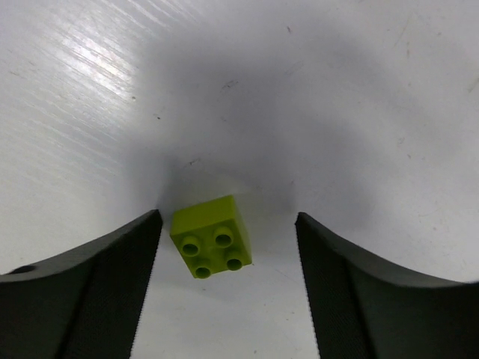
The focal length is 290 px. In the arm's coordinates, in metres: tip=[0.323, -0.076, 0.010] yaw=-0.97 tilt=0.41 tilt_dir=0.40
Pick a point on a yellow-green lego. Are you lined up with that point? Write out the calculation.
Yellow-green lego: pixel (211, 235)
Spot straight below the gripper: (226, 216)
Offset right in the image ≈ -0.008 m
Offset up in the image ≈ -0.001 m
Image right, in the arm's axes = (cos(yaw), sin(yaw)) = (cos(-0.97), sin(-0.97)) = (0.565, -0.825)
Image up, in the arm's axes = (-sin(yaw), cos(yaw)) = (0.825, 0.565)
Move = offset right × image right + offset up × image up = -0.008 × (0.565, -0.825) + (-0.001) × (0.825, 0.565) = (-0.005, 0.006) m
Target = tip + move = (0.323, -0.076) + (-0.005, 0.006) = (0.318, -0.070) m
Length of the move = √((-0.005)² + 0.006²) = 0.008 m
Lined up (within 0.02 m)? 0.008 < 0.02, so yes
